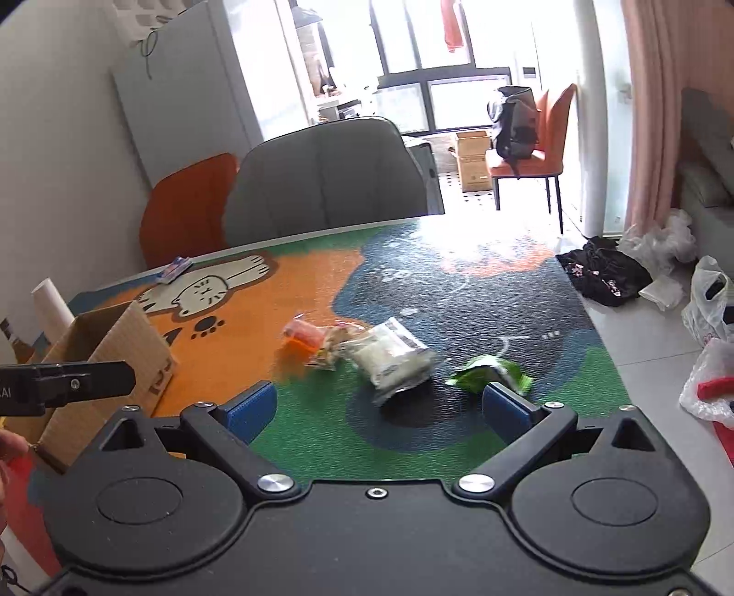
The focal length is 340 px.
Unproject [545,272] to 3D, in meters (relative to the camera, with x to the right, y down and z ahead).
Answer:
(0.197, -0.037, 0.368)

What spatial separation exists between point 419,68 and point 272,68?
2.169 m

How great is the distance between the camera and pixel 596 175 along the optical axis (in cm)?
144.8

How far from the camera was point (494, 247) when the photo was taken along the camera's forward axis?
1.420 feet

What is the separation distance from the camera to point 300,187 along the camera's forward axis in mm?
753

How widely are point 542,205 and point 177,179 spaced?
7.086 feet

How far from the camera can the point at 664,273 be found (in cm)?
127.5

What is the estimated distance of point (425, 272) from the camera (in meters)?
0.418

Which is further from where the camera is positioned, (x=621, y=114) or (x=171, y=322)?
(x=621, y=114)

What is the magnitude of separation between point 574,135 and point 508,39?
1513 millimetres

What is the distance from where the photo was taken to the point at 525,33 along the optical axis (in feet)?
6.485

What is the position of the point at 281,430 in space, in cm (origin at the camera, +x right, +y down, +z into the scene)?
(-8.2, 10.9, 27.2)

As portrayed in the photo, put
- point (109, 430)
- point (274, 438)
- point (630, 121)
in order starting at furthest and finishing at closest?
point (630, 121) → point (274, 438) → point (109, 430)

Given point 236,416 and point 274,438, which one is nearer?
point 236,416

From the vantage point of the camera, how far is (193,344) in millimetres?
401

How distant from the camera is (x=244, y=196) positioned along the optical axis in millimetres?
736

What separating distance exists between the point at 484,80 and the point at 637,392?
284.3cm

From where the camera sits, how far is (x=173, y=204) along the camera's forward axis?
0.949 m

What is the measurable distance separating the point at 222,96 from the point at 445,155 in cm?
238.0

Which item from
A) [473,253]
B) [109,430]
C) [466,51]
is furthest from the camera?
[466,51]

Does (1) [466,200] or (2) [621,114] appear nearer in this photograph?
(2) [621,114]

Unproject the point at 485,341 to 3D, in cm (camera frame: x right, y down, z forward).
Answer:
(10.0, 3.5, 30.7)

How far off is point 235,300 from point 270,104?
2.747ft
